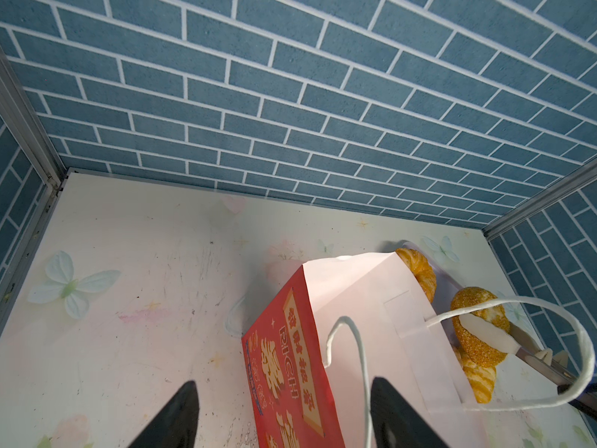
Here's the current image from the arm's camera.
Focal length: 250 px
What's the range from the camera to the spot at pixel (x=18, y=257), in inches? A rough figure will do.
Roughly 15 in
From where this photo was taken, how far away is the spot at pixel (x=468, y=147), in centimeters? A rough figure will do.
Roughly 60 cm
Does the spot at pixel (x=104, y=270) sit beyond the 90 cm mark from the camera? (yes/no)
No
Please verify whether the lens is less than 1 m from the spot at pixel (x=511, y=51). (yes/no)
Yes
